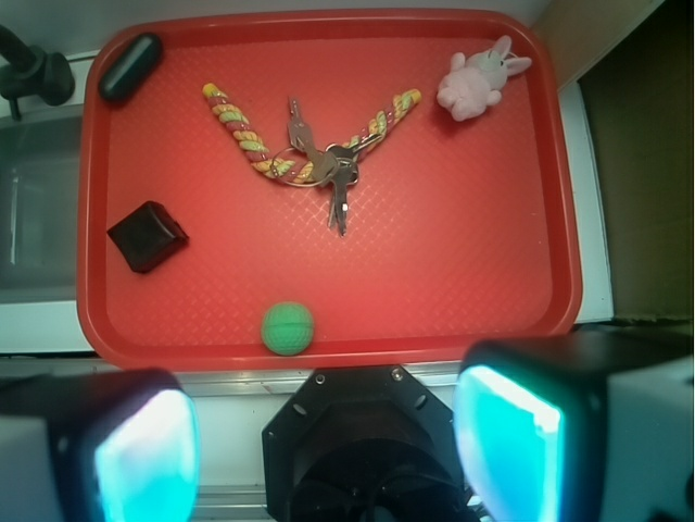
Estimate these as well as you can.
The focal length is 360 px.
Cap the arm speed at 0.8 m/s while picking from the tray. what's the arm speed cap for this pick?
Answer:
The arm speed cap is 0.8 m/s.
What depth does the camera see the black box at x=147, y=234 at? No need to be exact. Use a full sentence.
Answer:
The camera is separated from the black box at x=147, y=234 by 278 millimeters.
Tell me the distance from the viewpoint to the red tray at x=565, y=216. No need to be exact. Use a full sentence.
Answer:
The camera's distance to the red tray at x=565, y=216 comes out to 292 millimeters.
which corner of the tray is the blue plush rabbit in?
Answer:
The plush rabbit is pink, not blue, and it's in the top right corner.
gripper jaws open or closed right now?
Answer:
Open
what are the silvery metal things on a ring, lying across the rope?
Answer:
Keys
